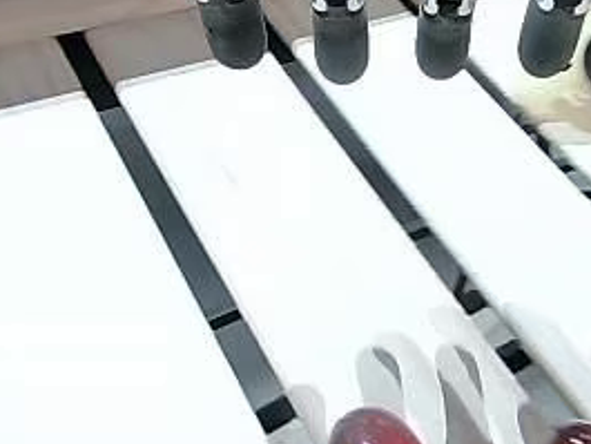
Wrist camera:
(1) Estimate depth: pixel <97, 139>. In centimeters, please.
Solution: 25.0 centimeters
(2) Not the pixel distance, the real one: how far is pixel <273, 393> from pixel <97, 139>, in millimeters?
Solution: 110 millimeters
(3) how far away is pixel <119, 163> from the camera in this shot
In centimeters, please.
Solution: 24.3 centimeters
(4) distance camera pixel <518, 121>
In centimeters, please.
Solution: 26.9 centimeters
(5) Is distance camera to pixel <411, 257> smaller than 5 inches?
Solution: no
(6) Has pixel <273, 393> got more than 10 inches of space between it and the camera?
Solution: no
